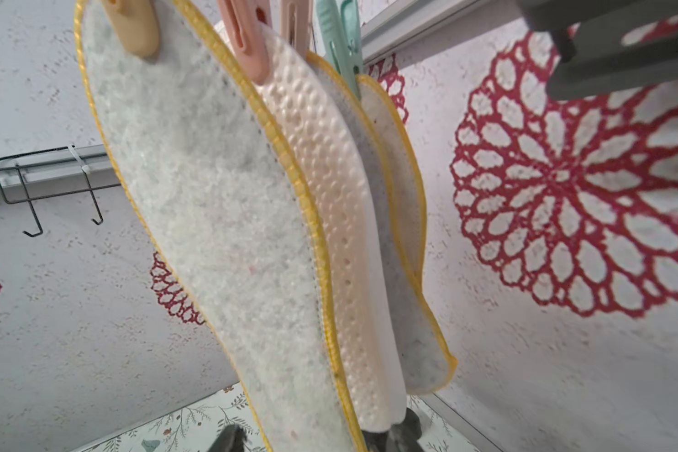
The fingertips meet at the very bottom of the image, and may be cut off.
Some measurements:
the yellow-edged white insole seen at (221, 228) lateral side vs the fingertips: Left
the yellow-edged white insole seen at (221, 228) observed depth: 4.5 inches
required vertical TCP shift to the yellow-edged white insole seen at (221, 228), wrist frame: Up by 1.9 inches
